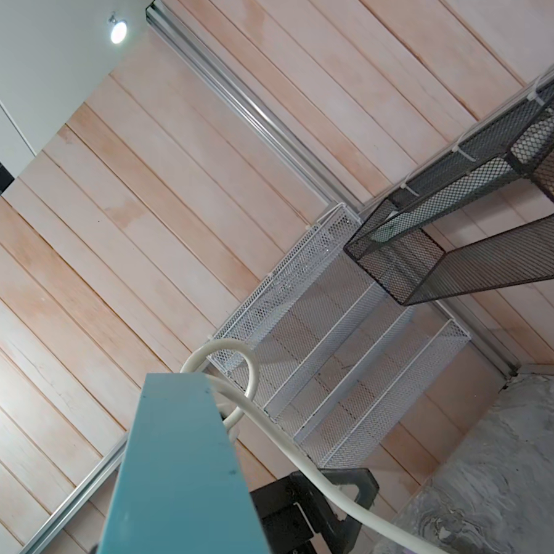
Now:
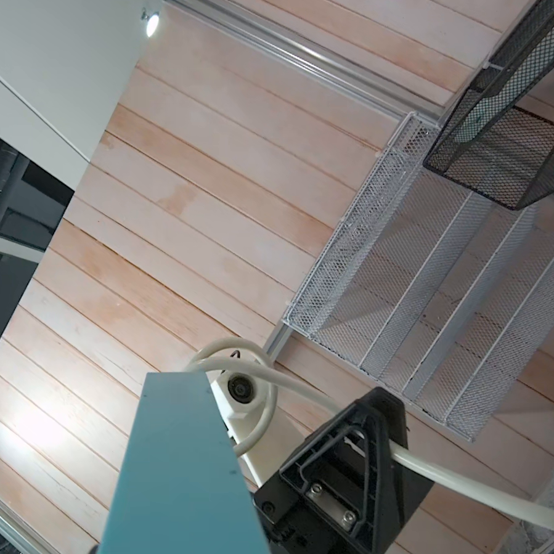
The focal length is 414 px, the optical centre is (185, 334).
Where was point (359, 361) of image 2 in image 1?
[264, 403]
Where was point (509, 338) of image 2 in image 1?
[381, 407]
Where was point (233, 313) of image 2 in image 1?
[156, 335]
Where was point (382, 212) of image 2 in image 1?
[305, 279]
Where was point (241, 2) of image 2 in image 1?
[219, 56]
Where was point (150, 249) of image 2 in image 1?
[87, 252]
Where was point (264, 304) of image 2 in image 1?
[187, 332]
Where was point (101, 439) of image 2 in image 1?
out of view
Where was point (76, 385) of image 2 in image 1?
out of view
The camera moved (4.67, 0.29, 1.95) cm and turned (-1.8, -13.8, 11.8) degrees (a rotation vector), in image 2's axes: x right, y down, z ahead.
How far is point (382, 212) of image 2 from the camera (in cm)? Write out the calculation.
Same point in image 1: (305, 279)
Lens distortion: small, but non-square pixels can throw off triangulation
Depth ≈ 60.9 cm
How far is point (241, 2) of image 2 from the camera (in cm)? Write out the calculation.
Same point in image 1: (219, 56)
Lens distortion: small, but non-square pixels can throw off triangulation
Depth ≈ 74.4 cm
